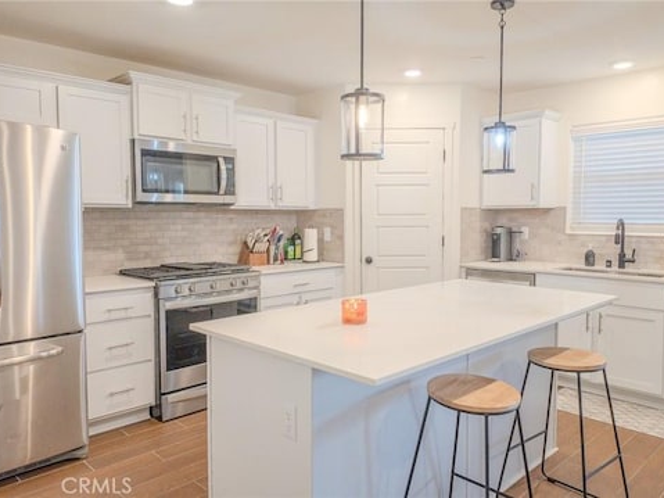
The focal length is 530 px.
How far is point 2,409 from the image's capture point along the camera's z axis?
265 centimetres

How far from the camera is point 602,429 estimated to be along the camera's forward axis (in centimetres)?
329

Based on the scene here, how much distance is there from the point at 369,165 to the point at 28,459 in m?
3.21

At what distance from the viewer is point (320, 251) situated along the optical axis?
4.93 m

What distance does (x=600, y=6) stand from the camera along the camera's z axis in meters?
2.80

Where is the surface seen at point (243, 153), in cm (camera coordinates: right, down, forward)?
(-72, -78, 432)

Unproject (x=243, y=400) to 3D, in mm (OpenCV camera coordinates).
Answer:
(-336, 573, 2017)

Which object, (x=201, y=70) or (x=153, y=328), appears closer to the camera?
(x=153, y=328)

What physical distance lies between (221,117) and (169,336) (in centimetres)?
167

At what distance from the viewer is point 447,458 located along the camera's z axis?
2.28 m

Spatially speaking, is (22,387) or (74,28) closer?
(22,387)

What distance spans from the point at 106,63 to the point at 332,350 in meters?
3.08

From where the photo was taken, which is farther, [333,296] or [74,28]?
[333,296]

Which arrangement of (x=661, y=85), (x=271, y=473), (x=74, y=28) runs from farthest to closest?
(x=661, y=85)
(x=74, y=28)
(x=271, y=473)

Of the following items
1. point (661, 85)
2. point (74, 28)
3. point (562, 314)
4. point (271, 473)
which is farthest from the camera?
point (661, 85)

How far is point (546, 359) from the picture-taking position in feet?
7.74

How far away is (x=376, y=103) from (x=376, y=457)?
136cm

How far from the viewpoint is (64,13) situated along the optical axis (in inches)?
118

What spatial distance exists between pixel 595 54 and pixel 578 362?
2.42m

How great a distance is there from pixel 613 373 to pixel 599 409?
30 cm

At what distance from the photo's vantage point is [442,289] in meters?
3.09

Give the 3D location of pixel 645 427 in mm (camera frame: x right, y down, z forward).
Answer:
(1987, 1134, 3292)

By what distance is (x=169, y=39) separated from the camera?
3432mm
